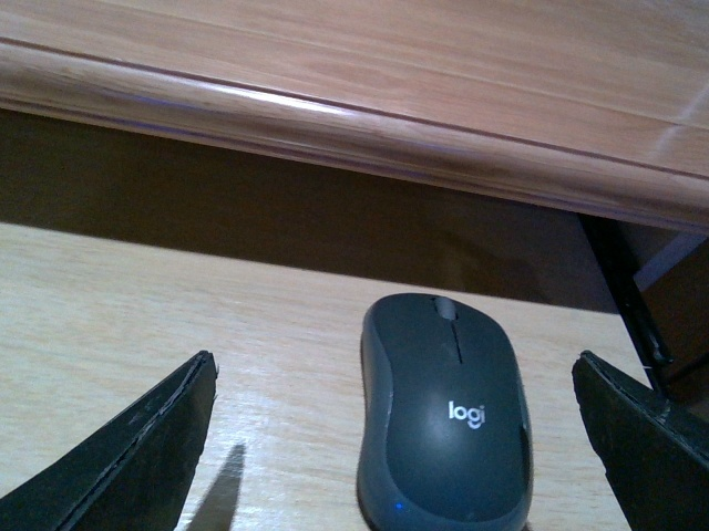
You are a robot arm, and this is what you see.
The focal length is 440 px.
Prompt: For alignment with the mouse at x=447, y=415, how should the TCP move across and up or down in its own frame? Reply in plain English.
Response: Aligning the claw with the mouse at x=447, y=415 in the gripper's own frame takes 1.9 cm to the right and 3.2 cm down.

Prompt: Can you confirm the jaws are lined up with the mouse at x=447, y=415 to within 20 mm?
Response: no

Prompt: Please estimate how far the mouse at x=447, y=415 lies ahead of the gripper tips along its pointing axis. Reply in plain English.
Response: Along the tool axis, the mouse at x=447, y=415 sits beyond the tool tip by 1.5 cm.

